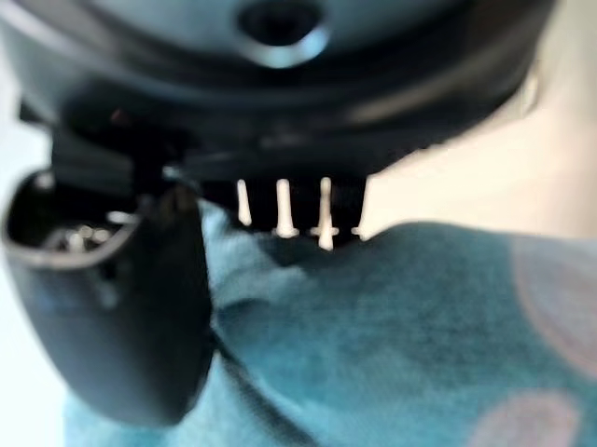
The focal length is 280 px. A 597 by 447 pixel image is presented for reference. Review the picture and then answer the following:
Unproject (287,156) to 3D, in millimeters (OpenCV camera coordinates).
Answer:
(-2, -19, 69)

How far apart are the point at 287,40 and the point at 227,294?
74mm

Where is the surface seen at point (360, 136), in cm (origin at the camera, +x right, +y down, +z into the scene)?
(1.4, -2.2, 6.3)

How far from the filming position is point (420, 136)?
6.6cm

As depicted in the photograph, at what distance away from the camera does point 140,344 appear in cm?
7.0

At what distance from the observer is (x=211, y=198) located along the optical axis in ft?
0.325

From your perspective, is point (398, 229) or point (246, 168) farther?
point (398, 229)

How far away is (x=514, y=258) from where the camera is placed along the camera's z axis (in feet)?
0.303

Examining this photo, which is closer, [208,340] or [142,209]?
[142,209]

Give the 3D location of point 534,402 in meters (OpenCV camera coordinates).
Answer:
(0.063, 0.045, 0.075)

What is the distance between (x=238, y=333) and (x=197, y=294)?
0.059 ft

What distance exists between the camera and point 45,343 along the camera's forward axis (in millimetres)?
69

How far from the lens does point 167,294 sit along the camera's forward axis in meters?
0.070

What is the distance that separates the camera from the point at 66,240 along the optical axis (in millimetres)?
63

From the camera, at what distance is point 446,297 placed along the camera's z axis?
0.296ft

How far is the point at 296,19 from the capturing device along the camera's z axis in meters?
0.046

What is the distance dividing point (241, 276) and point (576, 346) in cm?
10.2

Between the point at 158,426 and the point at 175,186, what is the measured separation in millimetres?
69

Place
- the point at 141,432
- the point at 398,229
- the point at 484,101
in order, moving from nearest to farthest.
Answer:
the point at 484,101
the point at 141,432
the point at 398,229

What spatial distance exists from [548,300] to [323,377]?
7.0 centimetres

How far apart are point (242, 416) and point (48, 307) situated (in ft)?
0.197

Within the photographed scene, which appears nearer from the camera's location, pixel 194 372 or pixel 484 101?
pixel 484 101

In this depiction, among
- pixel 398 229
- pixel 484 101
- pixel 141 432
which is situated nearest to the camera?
pixel 484 101
